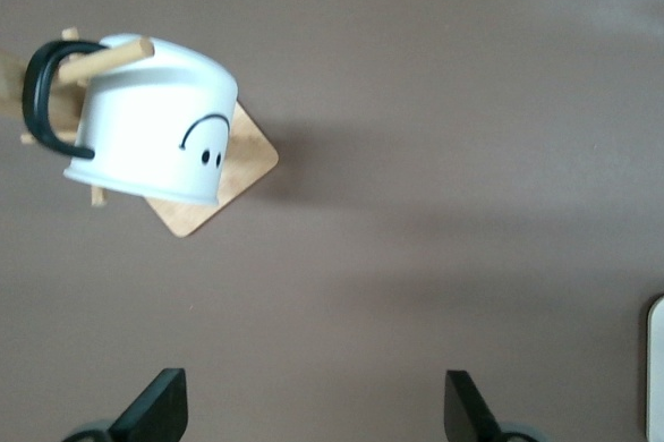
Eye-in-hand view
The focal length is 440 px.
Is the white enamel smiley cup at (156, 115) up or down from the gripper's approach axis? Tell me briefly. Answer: It's up in the gripper's frame.
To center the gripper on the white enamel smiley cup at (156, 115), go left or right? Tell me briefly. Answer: Left, as far as I can tell.
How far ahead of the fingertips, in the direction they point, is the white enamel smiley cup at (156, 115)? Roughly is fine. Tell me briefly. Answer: Approximately 4 inches.
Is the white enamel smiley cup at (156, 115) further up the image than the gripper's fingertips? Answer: Yes.
